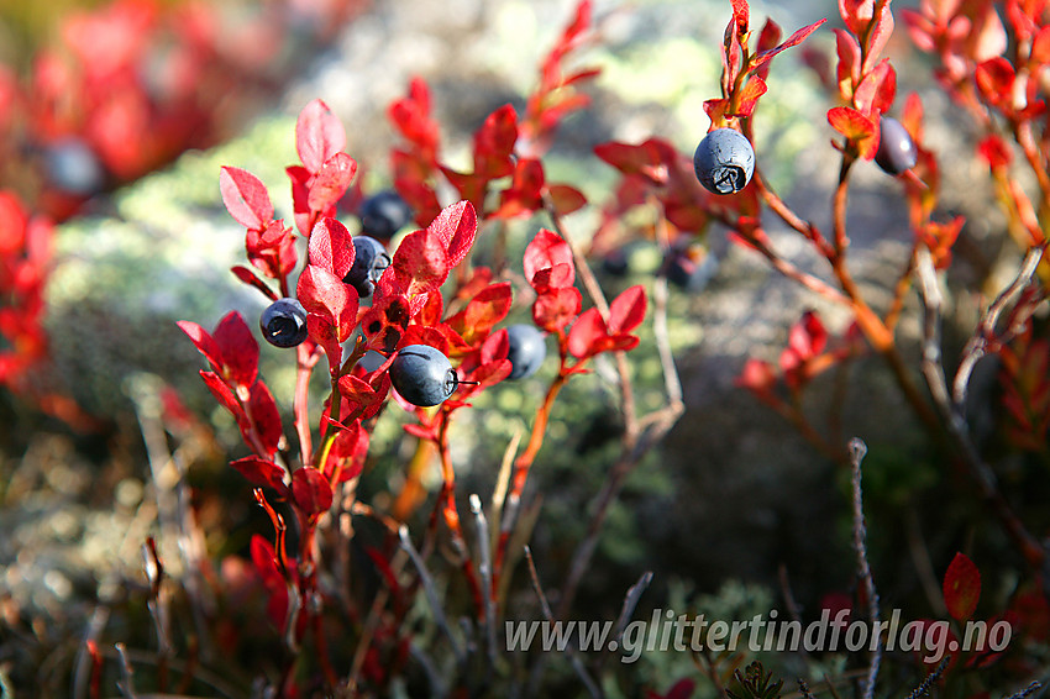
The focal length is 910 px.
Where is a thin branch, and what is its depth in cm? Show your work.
Position in the image: (486, 576)
Edge pixels: (474, 494), (494, 666)
Apparent size = sqrt((494 - 474)**2 + (666 - 494)**2) = 173 px
Physical size ~ 2.2 cm
Depth = focal length * physical size / apparent size = 910 * 2.2 / 173 = 11.6 cm
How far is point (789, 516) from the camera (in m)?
0.173
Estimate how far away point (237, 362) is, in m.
0.113
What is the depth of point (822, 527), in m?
0.173
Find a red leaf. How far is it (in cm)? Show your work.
Position in the image: (786, 45)
Edge pixels: (750, 67), (825, 19)
Apparent size = sqrt((825 - 750)**2 + (67 - 19)**2) = 89 px
Physical size ~ 1.0 cm
Depth = focal length * physical size / apparent size = 910 * 1.0 / 89 = 10.2 cm
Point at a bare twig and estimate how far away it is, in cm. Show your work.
Position in the image: (957, 418)
Edge pixels: (915, 255), (1037, 568)
Apparent size = sqrt((1037 - 915)**2 + (568 - 255)**2) = 336 px
Physical size ~ 5.3 cm
Depth = focal length * physical size / apparent size = 910 * 5.3 / 336 = 14.4 cm
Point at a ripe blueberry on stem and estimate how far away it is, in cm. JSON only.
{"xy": [423, 376], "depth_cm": 9.8}
